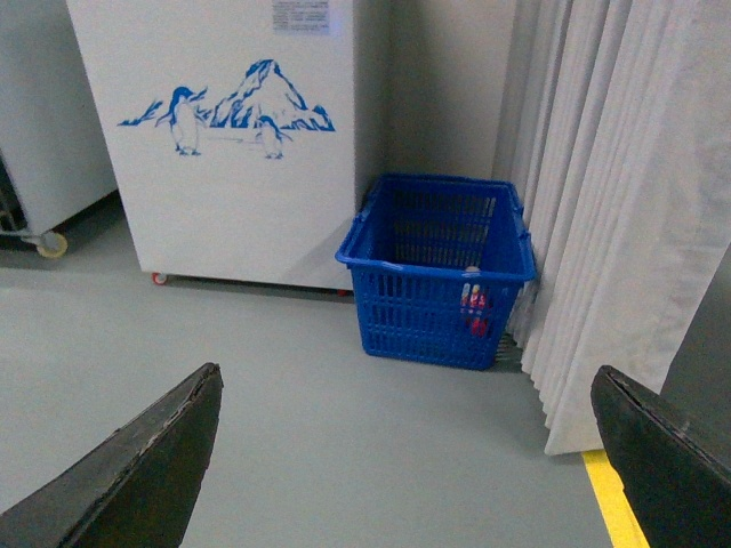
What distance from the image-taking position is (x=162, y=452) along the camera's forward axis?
7.6 cm

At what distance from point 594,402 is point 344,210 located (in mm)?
817

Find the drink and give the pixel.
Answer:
(474,309)

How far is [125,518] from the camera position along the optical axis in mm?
68

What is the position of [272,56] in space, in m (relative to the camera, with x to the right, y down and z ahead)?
(-0.159, -0.378, 0.766)

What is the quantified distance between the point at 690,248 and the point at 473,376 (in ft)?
1.553

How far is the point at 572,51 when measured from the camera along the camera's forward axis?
640mm

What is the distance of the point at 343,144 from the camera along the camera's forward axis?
0.831 meters

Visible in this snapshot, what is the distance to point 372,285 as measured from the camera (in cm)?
81.7

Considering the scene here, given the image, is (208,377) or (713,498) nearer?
(713,498)

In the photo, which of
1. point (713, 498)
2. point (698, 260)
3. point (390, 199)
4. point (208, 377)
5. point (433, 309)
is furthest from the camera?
point (390, 199)

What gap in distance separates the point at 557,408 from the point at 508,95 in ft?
2.339

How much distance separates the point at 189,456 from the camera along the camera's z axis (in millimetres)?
85

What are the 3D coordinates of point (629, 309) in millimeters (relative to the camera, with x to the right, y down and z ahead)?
(323, 37, 552)

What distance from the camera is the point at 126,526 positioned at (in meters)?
0.069

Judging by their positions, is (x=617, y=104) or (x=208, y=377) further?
(x=617, y=104)

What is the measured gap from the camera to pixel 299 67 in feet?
2.527

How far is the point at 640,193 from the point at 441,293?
0.378 meters
